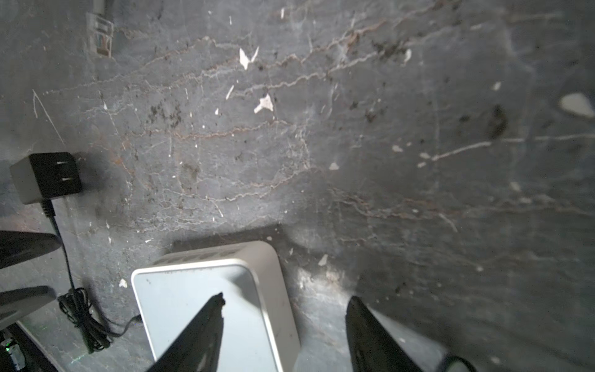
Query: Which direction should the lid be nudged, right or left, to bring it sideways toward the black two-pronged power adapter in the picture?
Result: left
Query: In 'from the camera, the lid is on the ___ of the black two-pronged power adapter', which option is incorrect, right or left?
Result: left
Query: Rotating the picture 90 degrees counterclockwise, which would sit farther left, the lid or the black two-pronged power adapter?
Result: the black two-pronged power adapter
